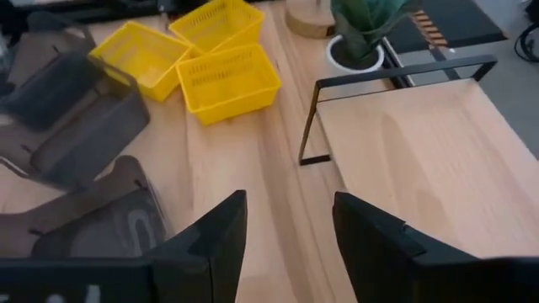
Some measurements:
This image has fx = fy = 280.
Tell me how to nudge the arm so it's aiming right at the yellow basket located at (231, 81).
3.1 inches left, 0.1 inches up
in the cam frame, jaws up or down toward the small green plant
up
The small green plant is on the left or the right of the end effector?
right
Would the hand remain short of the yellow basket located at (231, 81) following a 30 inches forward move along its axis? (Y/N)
N
